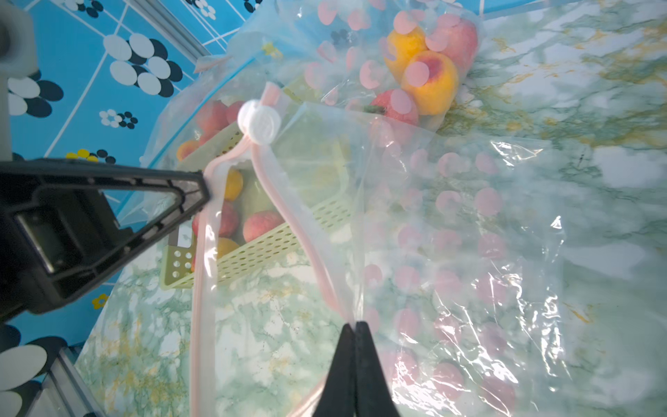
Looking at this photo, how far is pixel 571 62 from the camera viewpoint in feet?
0.925

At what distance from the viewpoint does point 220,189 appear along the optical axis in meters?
0.144

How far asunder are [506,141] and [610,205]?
0.110 m

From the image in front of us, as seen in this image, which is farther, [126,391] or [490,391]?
[126,391]

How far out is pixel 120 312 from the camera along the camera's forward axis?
45.3 cm

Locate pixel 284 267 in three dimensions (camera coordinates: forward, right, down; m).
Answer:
(0.341, -0.090, 0.086)

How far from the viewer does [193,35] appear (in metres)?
0.622

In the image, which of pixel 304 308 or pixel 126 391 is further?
pixel 126 391

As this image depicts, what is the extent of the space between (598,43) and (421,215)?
284 mm

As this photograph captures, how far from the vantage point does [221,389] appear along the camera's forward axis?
1.019 feet

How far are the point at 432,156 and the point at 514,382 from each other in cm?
23.2

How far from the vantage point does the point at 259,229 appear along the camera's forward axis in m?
0.315

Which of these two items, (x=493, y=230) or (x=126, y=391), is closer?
(x=493, y=230)

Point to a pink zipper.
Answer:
(304, 237)

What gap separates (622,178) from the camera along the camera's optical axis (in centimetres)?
22.4

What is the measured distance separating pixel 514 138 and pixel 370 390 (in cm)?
31.0

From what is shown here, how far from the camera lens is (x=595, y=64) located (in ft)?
0.886

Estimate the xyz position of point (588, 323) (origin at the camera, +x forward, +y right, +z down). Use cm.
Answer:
(19.9, 20.6, 9.5)

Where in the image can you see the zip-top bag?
(470,253)
